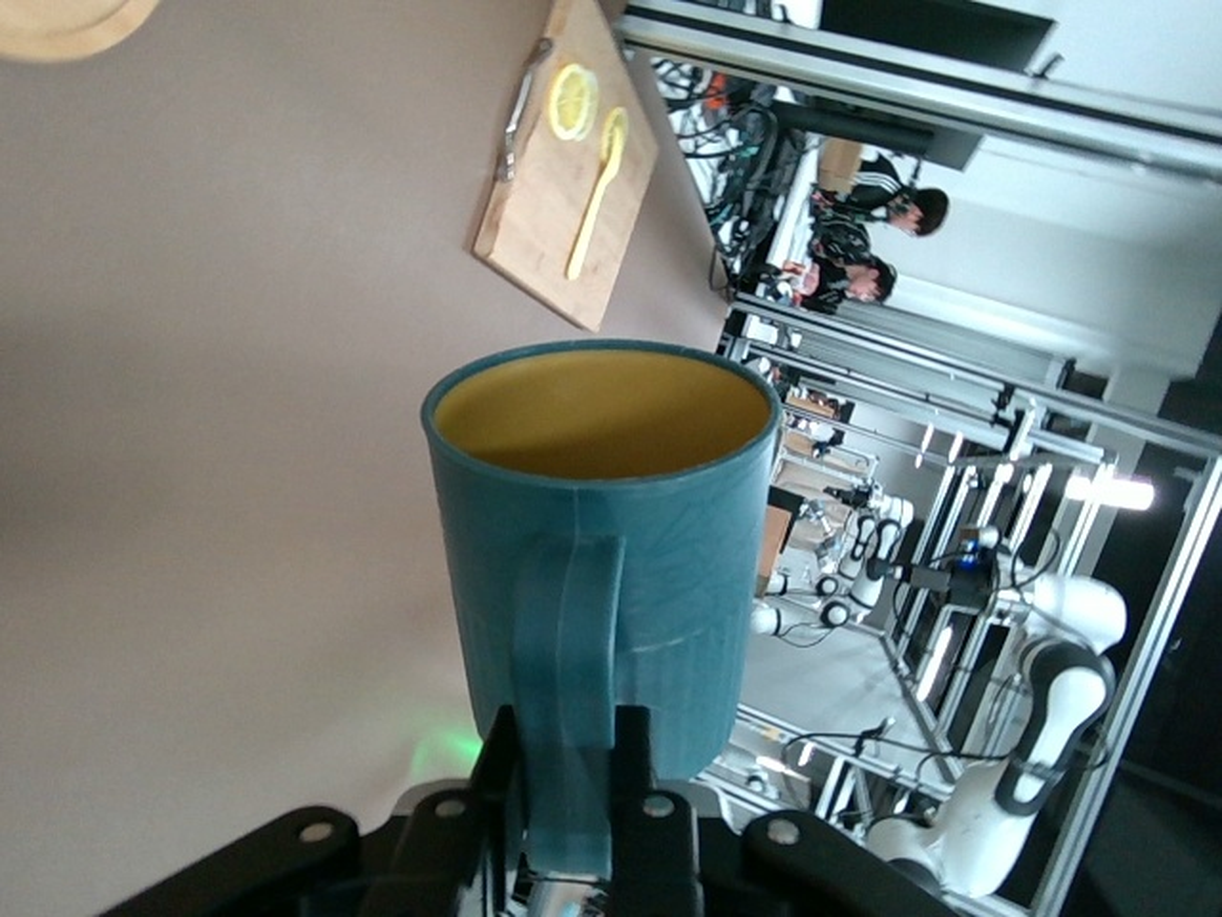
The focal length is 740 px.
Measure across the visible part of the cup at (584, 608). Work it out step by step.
True size ≈ 6.7 cm
Edge pixels: (458, 630), (753, 579)
Size in pixels = √((753 − 458)² + (630 − 579)²) = 299 px
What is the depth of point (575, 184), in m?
0.699
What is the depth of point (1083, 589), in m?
1.045
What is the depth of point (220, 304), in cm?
37.8
